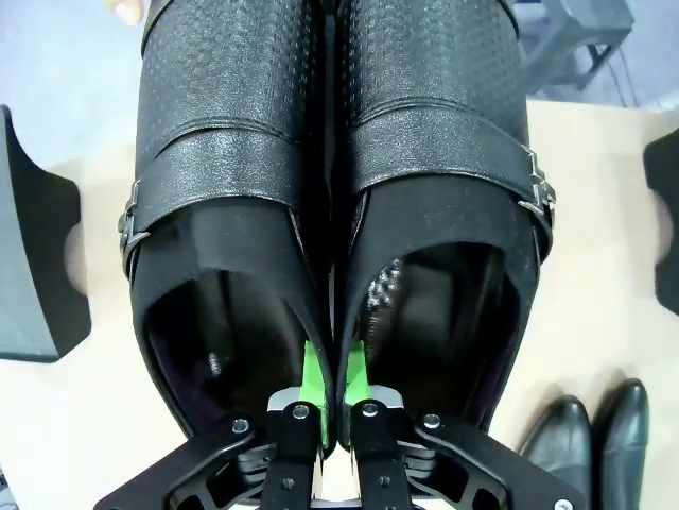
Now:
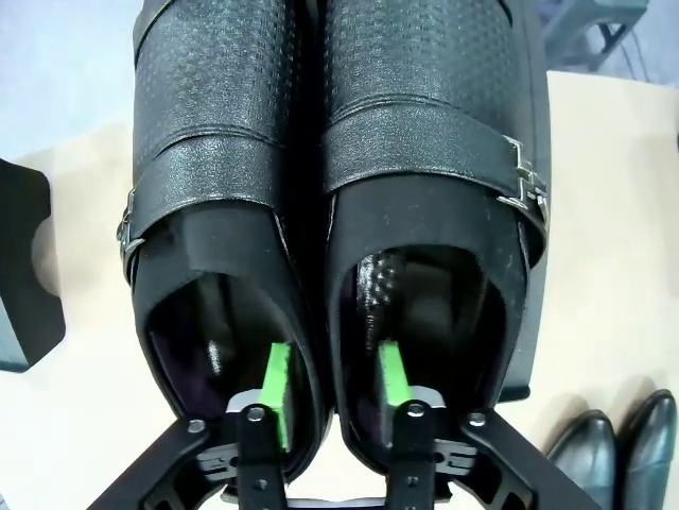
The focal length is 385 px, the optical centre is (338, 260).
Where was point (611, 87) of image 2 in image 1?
[581, 112]
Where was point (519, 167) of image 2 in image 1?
moved
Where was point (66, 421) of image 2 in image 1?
[86, 412]
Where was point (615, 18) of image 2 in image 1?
[602, 39]
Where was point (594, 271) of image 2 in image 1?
[564, 273]
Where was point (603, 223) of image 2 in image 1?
[572, 231]
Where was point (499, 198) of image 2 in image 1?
moved
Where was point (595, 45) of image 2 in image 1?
[583, 65]
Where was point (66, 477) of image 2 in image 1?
[81, 468]
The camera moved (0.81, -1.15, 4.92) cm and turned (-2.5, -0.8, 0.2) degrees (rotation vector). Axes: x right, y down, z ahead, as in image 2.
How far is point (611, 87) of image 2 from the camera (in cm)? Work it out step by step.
Match in image 1: (581, 112)
Lens distortion: too large to triangulate
Estimated depth ≈ 25.0 cm
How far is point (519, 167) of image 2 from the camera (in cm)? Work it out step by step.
Match in image 1: it moved, so can't triangulate
Estimated depth ≈ 10.2 cm
